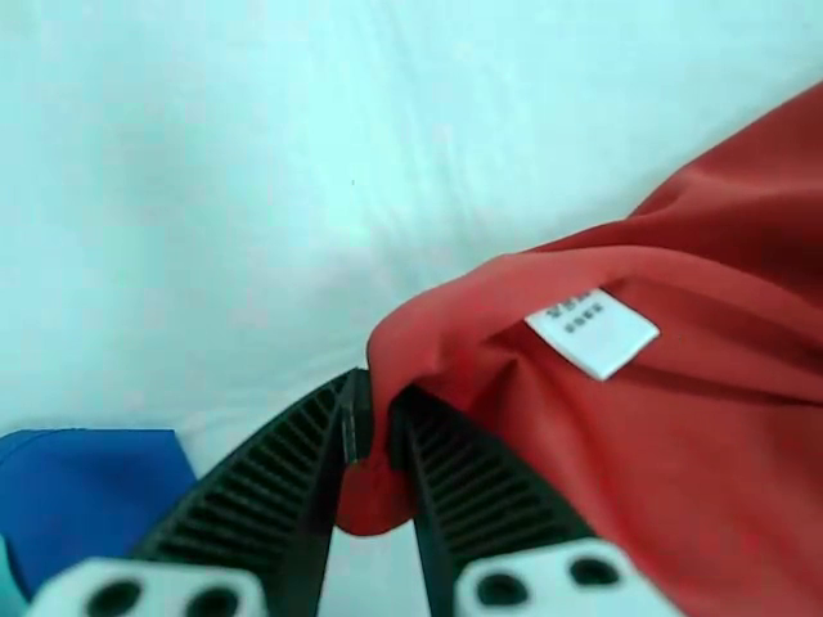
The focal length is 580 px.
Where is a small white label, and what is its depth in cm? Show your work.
Location: (590, 333)
Opposite edges: (567, 358), (614, 297)
Span in pixels = √((614 − 567)² + (358 − 297)²) = 77 px
True span ≈ 1.8 cm
Distance from the camera = focal length × true span ÷ span in pixels = 580 × 1.8 ÷ 77 = 13.6 cm
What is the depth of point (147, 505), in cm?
18.6
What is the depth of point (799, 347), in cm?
13.1
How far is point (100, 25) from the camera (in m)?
0.184
